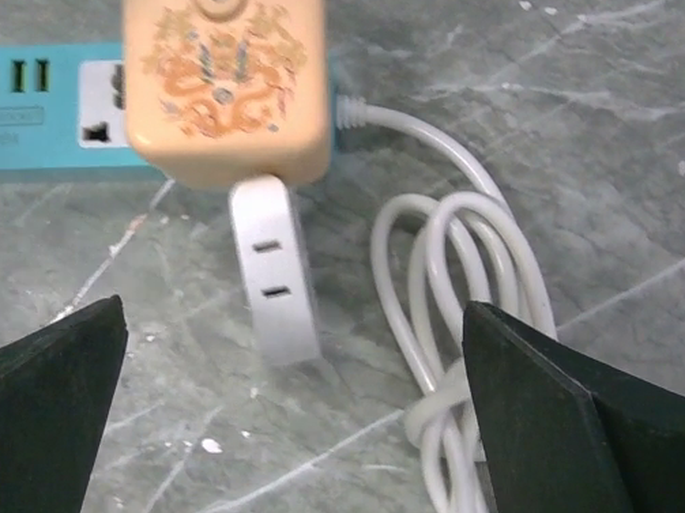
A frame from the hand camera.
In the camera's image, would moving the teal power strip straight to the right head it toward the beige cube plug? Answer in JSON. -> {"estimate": "yes"}
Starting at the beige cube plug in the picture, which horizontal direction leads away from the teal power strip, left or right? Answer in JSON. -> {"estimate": "right"}
